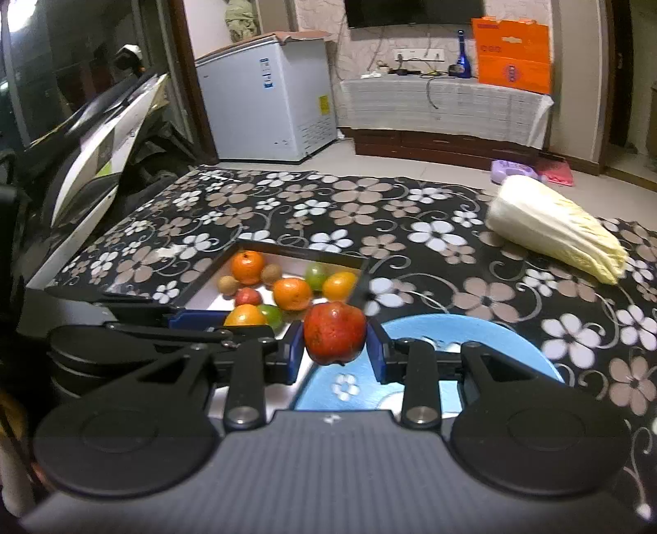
distance to the surface at x=540, y=279 minus distance to the surface at x=542, y=319	43mm.
the surface at x=572, y=315 z distance from camera	250mm.
true distance the surface at x=566, y=79 to the surface at x=540, y=279	1885mm.
camera-to-surface at x=345, y=181 distance	568mm.
depth at the surface at x=232, y=23	1889mm.
